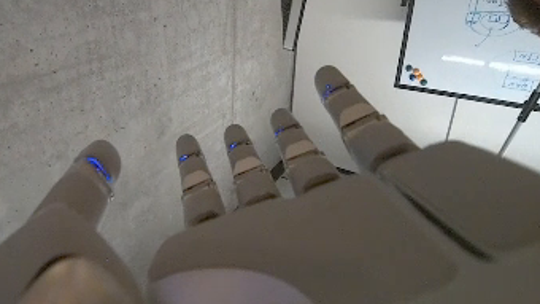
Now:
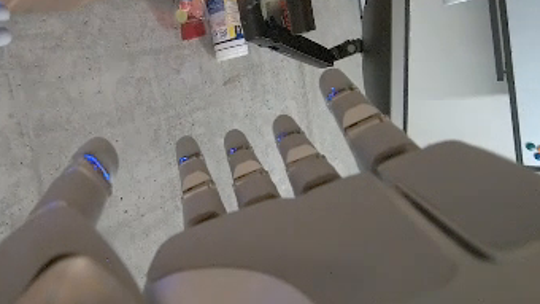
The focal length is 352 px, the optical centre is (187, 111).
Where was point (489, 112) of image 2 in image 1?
[385, 33]
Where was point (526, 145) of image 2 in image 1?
[406, 67]
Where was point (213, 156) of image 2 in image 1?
[134, 29]
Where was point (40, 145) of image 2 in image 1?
out of view
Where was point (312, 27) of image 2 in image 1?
out of view
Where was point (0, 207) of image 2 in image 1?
out of view
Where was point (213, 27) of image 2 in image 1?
out of view
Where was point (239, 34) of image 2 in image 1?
out of view
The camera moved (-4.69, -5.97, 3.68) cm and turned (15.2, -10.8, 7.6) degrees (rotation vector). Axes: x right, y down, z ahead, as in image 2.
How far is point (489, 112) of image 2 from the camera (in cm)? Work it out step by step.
In image 1: (385, 33)
Lens distortion: small, but non-square pixels can throw off triangulation
Estimated depth ≈ 172.8 cm
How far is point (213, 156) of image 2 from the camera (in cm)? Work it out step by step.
In image 1: (134, 29)
Lens distortion: small, but non-square pixels can throw off triangulation
Estimated depth ≈ 114.9 cm
